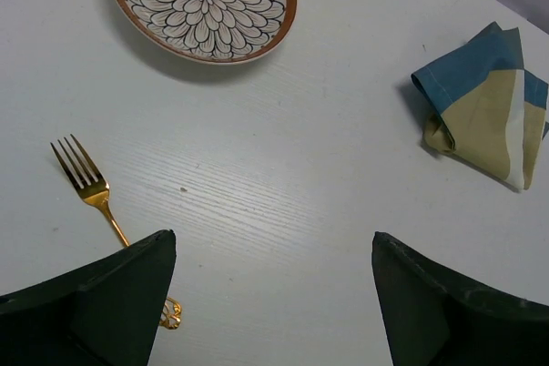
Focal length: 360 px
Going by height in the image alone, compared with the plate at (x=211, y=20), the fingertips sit lower.
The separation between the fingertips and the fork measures 262 mm.
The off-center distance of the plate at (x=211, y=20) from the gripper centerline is 80 mm to the left.
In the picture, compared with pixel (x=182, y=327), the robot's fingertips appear higher.
